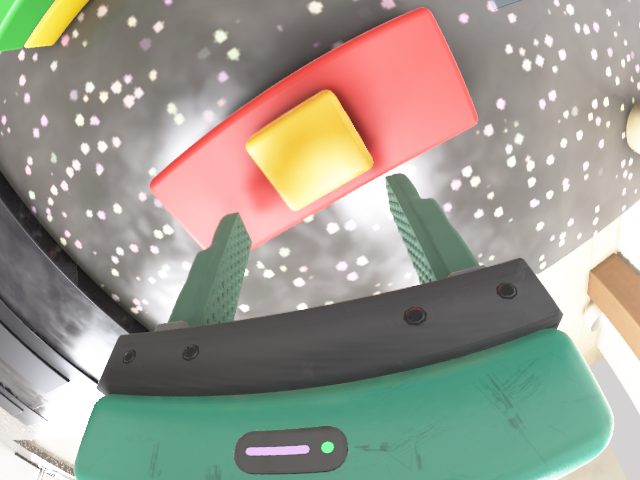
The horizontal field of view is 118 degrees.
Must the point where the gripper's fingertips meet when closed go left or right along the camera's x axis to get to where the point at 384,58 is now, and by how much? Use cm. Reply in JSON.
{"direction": "right", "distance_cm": 3.5}

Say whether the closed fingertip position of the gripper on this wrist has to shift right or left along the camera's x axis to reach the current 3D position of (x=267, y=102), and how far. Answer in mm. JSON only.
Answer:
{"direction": "left", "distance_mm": 24}

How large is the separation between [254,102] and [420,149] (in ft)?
0.31

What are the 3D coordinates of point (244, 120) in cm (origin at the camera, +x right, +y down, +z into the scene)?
(-3.9, -6.2, 14.9)

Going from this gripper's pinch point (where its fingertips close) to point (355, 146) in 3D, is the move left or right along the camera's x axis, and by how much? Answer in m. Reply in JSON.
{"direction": "right", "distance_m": 0.020}

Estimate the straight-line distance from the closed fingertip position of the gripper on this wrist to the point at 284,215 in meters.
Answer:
0.03

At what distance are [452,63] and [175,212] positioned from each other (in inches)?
7.11

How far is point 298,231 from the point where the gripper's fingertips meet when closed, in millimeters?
90

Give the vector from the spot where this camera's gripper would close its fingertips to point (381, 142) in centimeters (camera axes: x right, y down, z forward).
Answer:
(3.6, -3.8, 0.8)

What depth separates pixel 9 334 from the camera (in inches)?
10.23

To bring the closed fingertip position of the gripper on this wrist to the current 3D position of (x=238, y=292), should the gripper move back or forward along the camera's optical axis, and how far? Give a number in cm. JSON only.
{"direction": "back", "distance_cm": 2.4}

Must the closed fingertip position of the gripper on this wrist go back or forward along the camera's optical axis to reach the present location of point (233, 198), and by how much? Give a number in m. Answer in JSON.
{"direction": "forward", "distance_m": 0.020}

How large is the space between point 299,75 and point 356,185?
0.07m

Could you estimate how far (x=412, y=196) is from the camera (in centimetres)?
12.0

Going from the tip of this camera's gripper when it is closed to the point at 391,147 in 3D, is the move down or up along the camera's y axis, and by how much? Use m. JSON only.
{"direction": "up", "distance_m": 0.036}

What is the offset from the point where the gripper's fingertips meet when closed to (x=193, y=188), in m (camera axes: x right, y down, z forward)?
(-0.070, -0.015, 0.015)

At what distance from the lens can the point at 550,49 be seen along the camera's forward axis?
16.2 centimetres

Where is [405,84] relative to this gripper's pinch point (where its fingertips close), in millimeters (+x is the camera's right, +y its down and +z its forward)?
(47, -66, -9)

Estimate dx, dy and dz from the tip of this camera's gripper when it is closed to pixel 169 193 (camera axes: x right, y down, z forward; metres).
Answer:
(-0.087, -0.013, 0.015)

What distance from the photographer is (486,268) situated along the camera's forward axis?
0.206 ft
